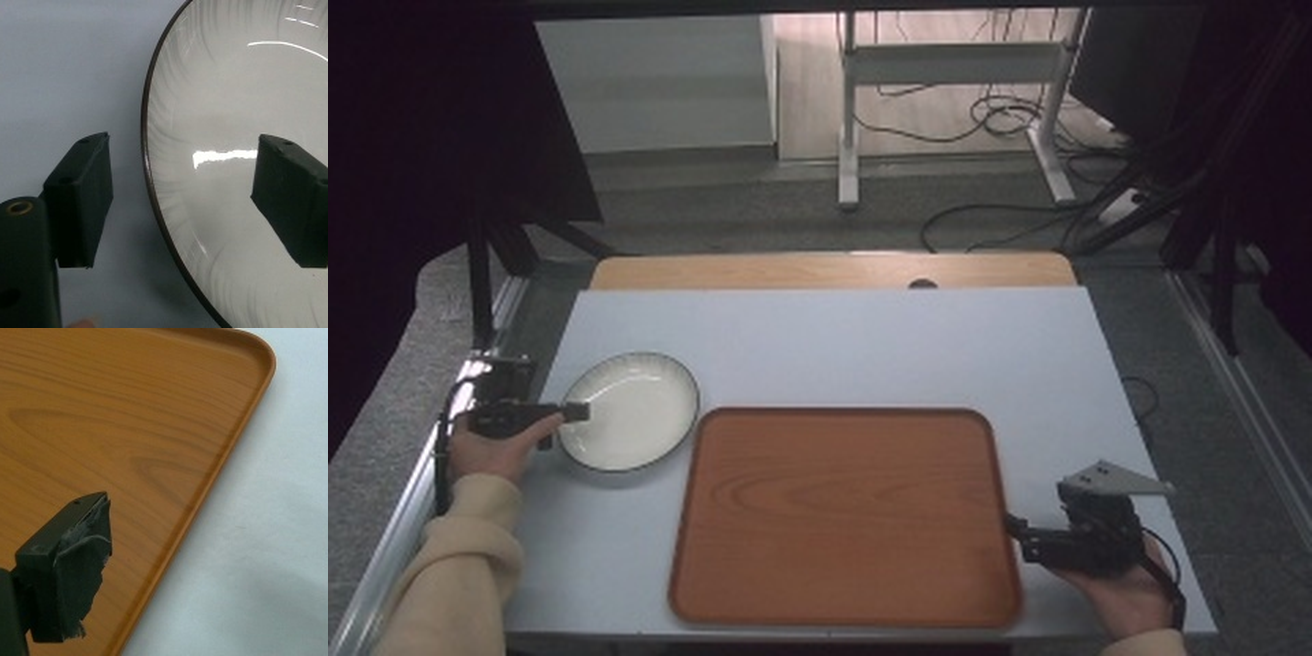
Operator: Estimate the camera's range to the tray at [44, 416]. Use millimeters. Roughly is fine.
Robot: Approximately 206 millimeters.
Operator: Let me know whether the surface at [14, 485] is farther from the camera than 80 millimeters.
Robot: yes
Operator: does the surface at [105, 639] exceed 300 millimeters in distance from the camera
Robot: no
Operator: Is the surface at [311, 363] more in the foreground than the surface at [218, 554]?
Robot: no
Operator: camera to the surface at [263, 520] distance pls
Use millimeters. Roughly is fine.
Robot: It's 149 millimeters away.
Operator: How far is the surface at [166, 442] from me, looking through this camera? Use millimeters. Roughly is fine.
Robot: The surface at [166, 442] sits about 179 millimeters away.
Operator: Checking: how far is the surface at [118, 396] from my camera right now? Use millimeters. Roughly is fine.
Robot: It's about 204 millimeters away.
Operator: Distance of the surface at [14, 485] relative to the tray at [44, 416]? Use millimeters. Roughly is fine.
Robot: About 53 millimeters.
